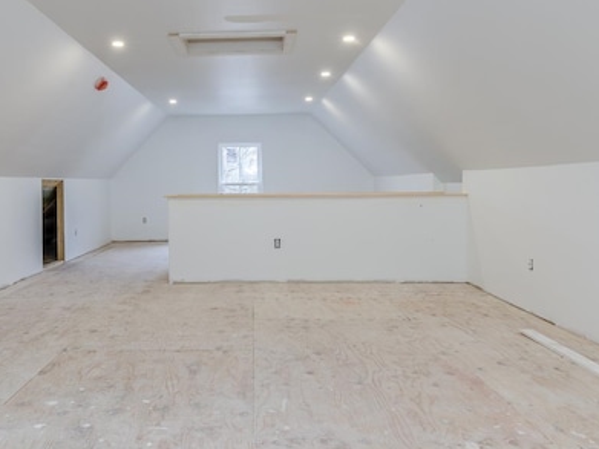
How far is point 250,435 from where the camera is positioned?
6.14ft

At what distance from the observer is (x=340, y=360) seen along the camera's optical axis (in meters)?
2.72

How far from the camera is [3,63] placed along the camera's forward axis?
2.97 metres

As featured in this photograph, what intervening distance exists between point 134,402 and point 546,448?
163cm

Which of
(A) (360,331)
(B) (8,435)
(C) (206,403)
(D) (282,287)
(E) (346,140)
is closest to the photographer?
(B) (8,435)

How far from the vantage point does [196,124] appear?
26.2ft

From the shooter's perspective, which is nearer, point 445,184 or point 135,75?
point 135,75

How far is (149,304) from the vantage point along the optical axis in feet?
12.6

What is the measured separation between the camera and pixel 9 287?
4.31 meters

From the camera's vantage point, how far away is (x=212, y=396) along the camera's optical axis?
7.20 feet

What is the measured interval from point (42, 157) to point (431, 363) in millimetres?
4218

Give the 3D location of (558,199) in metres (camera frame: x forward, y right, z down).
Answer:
(3.47, 1.71, -0.17)

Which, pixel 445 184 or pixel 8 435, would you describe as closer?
pixel 8 435

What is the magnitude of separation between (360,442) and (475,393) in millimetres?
756

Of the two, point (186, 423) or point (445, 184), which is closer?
point (186, 423)

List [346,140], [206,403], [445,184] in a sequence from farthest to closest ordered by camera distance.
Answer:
[346,140]
[445,184]
[206,403]

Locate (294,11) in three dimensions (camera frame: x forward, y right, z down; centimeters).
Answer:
(325, -4, -147)

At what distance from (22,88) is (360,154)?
5418mm

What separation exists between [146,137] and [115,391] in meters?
6.14

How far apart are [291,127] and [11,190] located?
4.81m

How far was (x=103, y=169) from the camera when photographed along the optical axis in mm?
7039

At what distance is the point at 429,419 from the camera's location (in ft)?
6.85

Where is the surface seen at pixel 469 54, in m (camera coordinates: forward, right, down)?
(3.12, 1.05, -1.08)
